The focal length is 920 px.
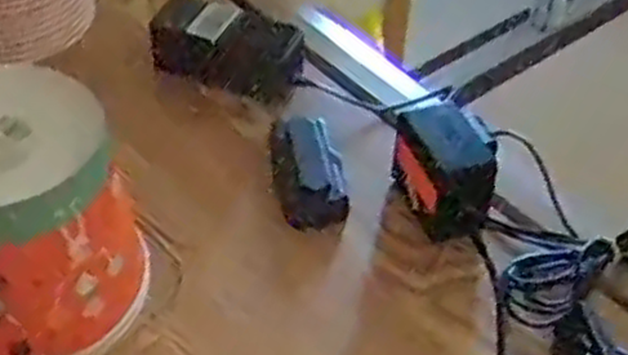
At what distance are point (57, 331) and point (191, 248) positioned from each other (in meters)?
0.140

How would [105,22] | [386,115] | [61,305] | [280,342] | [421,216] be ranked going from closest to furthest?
1. [61,305]
2. [280,342]
3. [421,216]
4. [386,115]
5. [105,22]

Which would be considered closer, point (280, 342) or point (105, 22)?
point (280, 342)

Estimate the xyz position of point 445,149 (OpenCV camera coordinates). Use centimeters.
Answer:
(9.9, -2.1, 69.5)

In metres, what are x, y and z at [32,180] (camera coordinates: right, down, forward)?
(-0.166, 0.002, 0.538)

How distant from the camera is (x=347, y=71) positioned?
2.856ft

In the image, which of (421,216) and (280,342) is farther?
(421,216)

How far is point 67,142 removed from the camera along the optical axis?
1.861 ft

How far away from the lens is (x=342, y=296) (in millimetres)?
658

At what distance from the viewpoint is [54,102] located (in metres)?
0.578

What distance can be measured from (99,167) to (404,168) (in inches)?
9.51

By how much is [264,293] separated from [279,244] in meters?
0.046

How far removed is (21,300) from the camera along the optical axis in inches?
21.62

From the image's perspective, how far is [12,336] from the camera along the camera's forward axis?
1.851 ft

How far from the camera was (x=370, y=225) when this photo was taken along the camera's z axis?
698 millimetres

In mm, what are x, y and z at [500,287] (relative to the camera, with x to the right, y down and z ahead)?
(132, 78, 651)

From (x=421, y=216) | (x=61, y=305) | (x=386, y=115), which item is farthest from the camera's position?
(x=386, y=115)

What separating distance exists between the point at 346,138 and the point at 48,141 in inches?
10.52

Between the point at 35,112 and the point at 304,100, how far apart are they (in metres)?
0.275

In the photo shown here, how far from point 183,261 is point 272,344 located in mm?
99

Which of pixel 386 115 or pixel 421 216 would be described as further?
pixel 386 115

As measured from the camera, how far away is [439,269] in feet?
2.173

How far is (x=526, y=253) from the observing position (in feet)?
2.187
